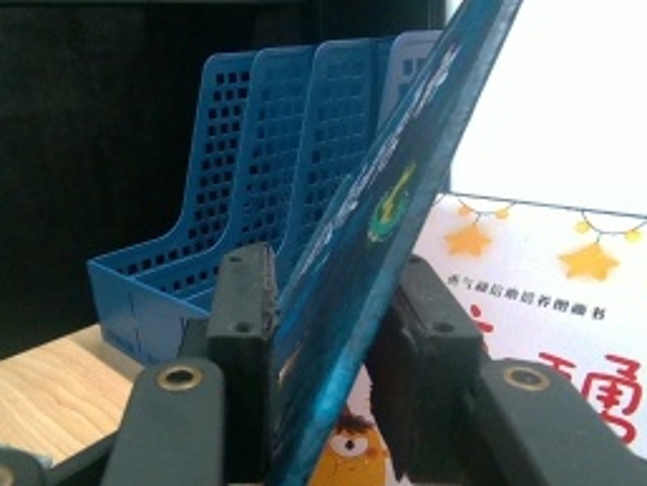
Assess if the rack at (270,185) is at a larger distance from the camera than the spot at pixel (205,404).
yep
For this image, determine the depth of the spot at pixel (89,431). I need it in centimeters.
41 cm
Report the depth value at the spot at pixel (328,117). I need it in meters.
0.52 m
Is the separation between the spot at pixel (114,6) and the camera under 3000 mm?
yep
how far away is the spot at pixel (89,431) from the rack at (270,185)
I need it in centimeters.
30 cm
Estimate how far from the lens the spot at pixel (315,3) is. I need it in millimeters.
1564 mm
